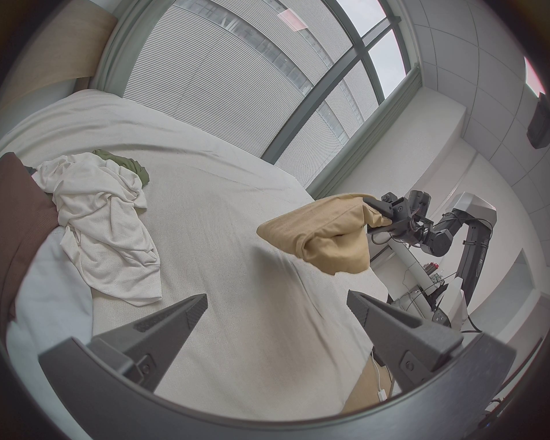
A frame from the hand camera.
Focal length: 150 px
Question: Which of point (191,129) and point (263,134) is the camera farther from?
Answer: point (263,134)

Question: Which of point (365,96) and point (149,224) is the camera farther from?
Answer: point (365,96)

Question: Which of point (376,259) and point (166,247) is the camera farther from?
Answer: point (376,259)

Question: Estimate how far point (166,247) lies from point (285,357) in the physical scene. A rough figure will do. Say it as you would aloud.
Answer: two hundred ninety-one millimetres

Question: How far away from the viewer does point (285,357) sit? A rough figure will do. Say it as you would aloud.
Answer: two hundred seven millimetres

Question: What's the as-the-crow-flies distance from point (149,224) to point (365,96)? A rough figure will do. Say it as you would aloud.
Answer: two thousand two hundred twenty-three millimetres

